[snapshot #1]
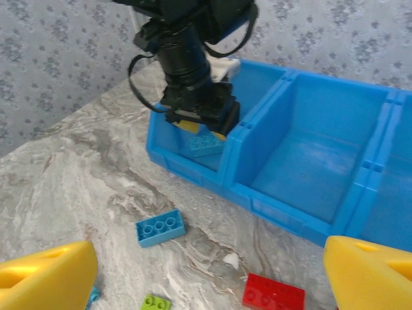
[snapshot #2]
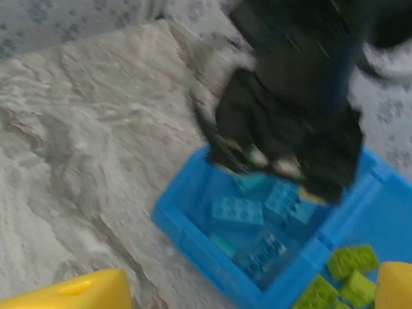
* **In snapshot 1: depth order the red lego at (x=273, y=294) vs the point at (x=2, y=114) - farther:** The point at (x=2, y=114).
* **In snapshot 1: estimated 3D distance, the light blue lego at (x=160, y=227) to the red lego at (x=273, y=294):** 16.8 centimetres.
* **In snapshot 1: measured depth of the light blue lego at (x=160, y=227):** 35.4 centimetres.
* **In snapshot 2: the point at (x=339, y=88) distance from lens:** 18.7 centimetres.
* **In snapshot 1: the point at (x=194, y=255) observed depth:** 33.4 centimetres.
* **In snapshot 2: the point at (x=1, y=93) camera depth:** 52.8 centimetres.
